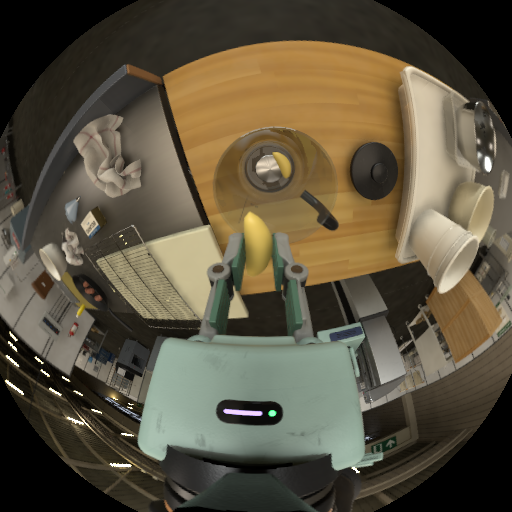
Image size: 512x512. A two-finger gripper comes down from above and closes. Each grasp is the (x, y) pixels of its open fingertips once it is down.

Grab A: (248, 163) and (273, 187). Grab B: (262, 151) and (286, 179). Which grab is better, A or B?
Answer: B

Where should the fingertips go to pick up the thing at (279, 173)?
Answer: [[252, 176], [291, 159]]

